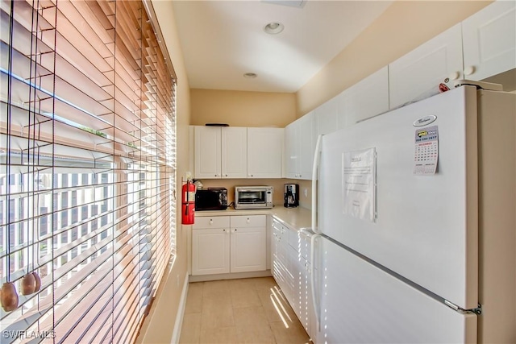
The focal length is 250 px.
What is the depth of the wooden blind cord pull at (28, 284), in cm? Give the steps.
Edge pixels: (28, 273), (28, 295)
Actual size ≈ 3.6 cm
Size in the image = 295 - 273 = 22 px
Distance = focal length × actual size / size in the image = 250 × 3.6 / 22 = 40.9 cm
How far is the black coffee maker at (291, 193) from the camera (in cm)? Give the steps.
Edge pixels: (291, 183), (291, 207)
Actual size ≈ 35.2 cm
Size in the image = 207 - 183 = 24 px
Distance = focal length × actual size / size in the image = 250 × 35.2 / 24 = 366.7 cm
